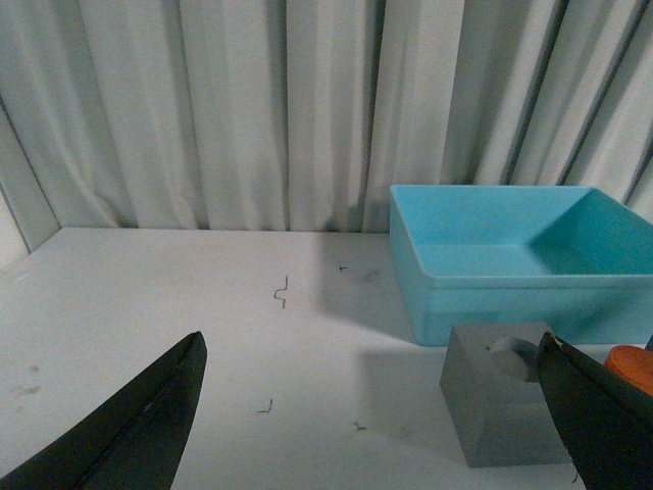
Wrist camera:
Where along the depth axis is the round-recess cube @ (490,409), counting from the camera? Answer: 0.30 m
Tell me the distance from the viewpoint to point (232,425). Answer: 0.37 m
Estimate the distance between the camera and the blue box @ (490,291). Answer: 0.41 m
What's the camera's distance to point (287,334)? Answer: 0.48 m
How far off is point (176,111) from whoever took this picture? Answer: 0.57 m
